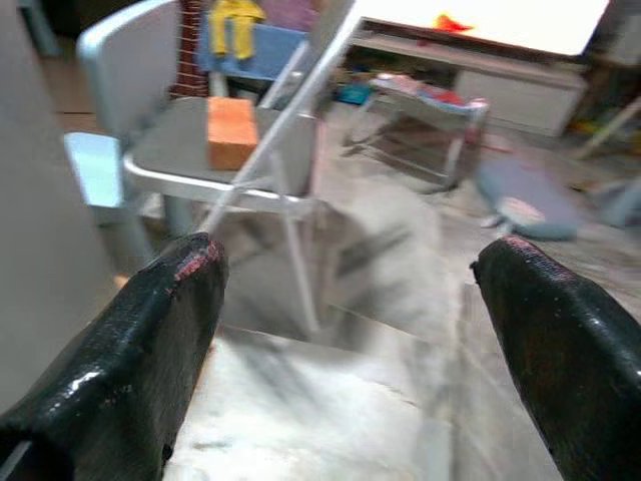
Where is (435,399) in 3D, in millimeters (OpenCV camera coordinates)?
(264, 370, 911)

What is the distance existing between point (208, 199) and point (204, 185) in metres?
0.032

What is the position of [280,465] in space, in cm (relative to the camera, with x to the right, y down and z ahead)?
(-7.4, 44.2, 77.3)

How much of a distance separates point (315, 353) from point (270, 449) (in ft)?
0.773

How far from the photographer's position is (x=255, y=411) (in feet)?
2.756

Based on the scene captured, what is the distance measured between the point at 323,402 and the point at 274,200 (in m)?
0.451

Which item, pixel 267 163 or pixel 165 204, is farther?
pixel 165 204

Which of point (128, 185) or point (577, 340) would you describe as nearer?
point (577, 340)

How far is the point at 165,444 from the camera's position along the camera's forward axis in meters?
0.071

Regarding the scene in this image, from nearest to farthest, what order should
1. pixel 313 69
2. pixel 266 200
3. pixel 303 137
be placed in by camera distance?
pixel 313 69 < pixel 266 200 < pixel 303 137

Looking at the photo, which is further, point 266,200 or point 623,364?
point 266,200

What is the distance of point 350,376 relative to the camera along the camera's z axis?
3.037 ft

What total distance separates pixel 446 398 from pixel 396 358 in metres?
0.141

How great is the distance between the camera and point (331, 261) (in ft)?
3.981

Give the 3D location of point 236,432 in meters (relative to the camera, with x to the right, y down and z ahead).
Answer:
(-0.166, 0.394, 0.807)

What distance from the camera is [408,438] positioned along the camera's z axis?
840 millimetres

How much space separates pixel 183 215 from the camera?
1130mm

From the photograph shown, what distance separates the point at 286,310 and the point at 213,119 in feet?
1.643

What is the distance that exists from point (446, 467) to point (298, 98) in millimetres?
763

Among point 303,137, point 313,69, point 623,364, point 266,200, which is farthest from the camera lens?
point 303,137

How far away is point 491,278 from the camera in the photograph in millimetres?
95

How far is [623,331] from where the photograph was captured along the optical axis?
0.061 metres

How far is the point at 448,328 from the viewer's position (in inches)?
42.02
